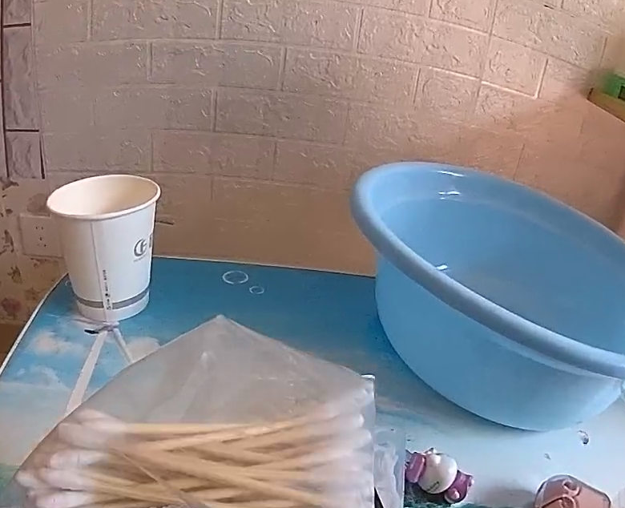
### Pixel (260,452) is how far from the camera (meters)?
It's roughly 0.084 meters from the lens.

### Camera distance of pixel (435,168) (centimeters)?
Its depth is about 40.5 centimeters.

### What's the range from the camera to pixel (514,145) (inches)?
About 30.3 inches.

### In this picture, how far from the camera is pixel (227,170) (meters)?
The camera is 0.799 meters from pixel (227,170).

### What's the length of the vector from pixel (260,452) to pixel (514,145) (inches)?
They're about 31.5 inches apart.

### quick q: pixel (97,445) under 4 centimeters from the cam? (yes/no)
no

